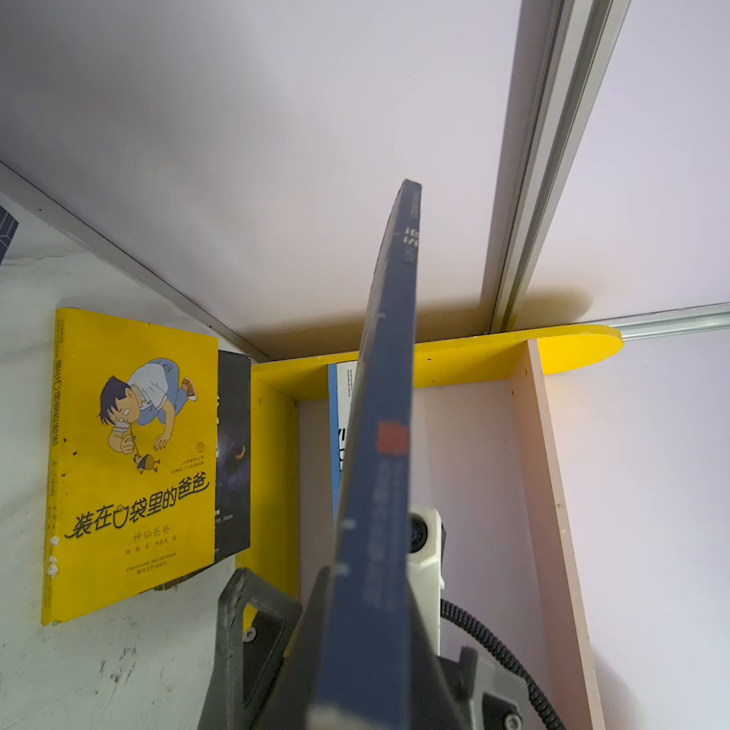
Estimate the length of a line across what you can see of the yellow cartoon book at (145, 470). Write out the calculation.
Real size ≈ 14.4 cm
Edge pixels: (49, 466), (215, 473)
Size in pixels = √((215 - 49)² + (473 - 466)²) = 166 px
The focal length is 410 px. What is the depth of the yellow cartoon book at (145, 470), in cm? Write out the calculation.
Depth = focal length · real size / size in pixels = 410 · 14.4 / 166 = 35.6 cm
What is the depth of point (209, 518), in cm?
40.5
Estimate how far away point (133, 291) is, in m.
0.404
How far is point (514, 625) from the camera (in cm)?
63.1
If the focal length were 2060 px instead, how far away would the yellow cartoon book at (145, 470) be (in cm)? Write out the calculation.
Depth = focal length · real size / size in pixels = 2060 · 14.4 / 166 = 178.7 cm
